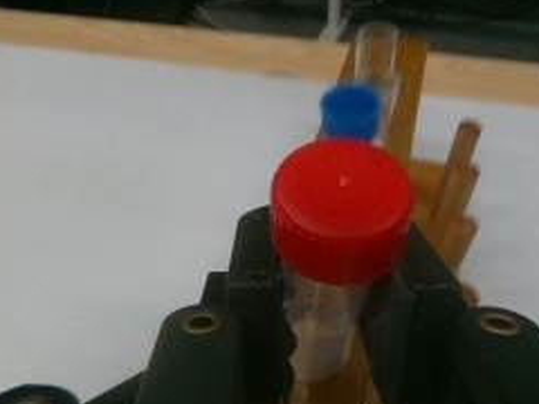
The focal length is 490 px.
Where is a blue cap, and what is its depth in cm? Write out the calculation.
Position in the image: (351, 99)
Edges: (322, 112), (380, 112)
Apparent span = 380 - 322 = 58 px
Physical span: about 1.5 cm
Distance = focal length * physical span / apparent span = 490 * 1.5 / 58 = 12.7 cm
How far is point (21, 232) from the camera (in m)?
0.270
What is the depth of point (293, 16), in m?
1.802
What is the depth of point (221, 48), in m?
0.442
